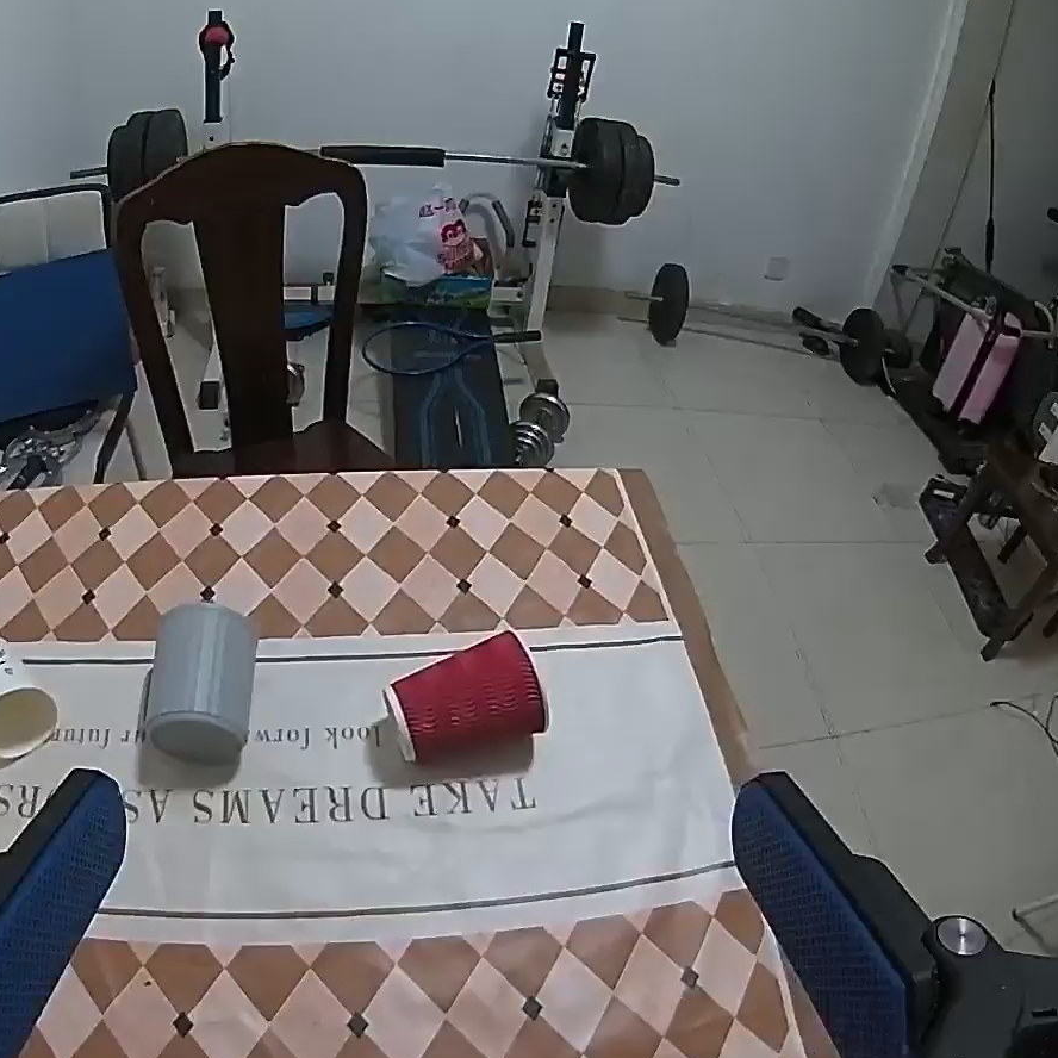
> Someone meant to say 'the left one' of the grey mug and the red ribbed paper cup, as the camera sees them, but said 'the right one' by mistake. Which did they intend, the grey mug or the red ribbed paper cup?
A: the red ribbed paper cup
B: the grey mug
B
> Poking the red ribbed paper cup so it drifts toward the grey mug: left or right side, as the camera sees it?
A: left
B: right
B
